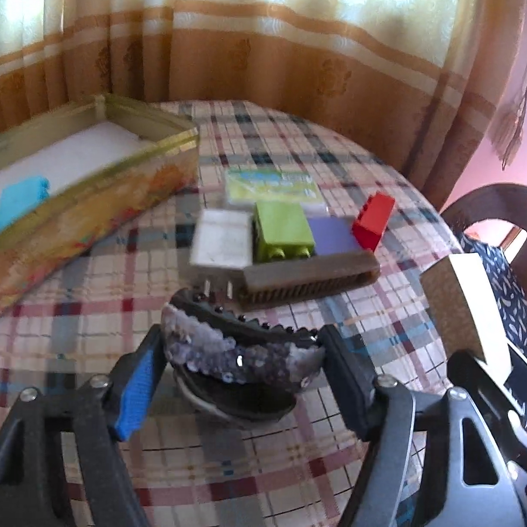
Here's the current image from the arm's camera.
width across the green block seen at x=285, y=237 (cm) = 3
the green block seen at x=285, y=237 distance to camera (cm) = 15
